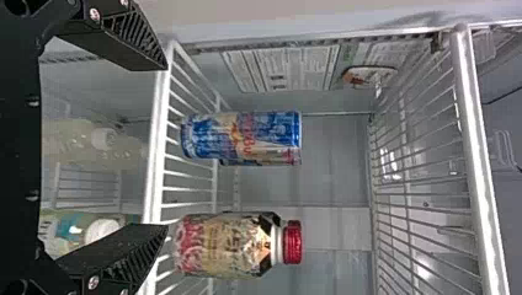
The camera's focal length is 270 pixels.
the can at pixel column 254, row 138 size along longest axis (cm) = 13.1
